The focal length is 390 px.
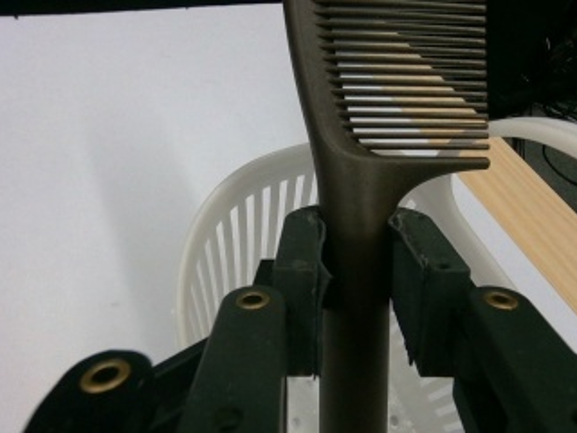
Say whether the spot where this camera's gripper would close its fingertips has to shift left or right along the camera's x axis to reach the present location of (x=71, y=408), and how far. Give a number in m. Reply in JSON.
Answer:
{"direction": "left", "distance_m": 0.046}

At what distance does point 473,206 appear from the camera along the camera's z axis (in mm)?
255

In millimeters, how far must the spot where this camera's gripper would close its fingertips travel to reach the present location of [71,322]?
142

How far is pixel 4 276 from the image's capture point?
193 millimetres

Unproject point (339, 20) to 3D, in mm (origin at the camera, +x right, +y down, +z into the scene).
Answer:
(11, -42, 82)

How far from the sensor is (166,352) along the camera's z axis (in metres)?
0.18

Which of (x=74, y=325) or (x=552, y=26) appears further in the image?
(x=552, y=26)

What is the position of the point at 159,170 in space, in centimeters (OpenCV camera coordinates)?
(-7.6, -2.7, 24.1)

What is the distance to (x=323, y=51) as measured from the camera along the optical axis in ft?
0.27

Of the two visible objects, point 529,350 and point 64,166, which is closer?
point 529,350

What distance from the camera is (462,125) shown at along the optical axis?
8.2 centimetres

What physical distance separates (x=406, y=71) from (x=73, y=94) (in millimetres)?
256

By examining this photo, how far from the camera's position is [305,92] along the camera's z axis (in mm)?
85

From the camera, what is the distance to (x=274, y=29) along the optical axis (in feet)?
1.16

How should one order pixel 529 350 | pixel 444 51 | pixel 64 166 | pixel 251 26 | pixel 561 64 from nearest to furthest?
pixel 529 350 → pixel 444 51 → pixel 64 166 → pixel 251 26 → pixel 561 64

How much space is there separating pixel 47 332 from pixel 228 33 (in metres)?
0.27

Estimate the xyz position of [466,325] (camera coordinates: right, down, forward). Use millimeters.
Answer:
(30, 19, 64)

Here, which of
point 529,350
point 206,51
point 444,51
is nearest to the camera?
point 529,350

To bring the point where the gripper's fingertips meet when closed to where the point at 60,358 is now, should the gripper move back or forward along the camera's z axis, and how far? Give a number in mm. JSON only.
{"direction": "forward", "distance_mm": 63}

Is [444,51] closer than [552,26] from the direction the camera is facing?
Yes

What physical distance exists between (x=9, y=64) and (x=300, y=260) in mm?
300

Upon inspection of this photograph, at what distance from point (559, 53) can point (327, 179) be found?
5.646 ft

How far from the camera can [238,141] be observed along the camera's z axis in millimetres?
264

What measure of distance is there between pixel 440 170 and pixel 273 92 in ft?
0.78

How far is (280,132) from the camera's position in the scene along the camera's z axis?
0.27 meters

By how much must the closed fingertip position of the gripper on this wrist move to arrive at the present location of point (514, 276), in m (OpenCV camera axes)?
(0.118, 0.030, 0.114)

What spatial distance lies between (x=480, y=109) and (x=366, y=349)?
0.06 metres
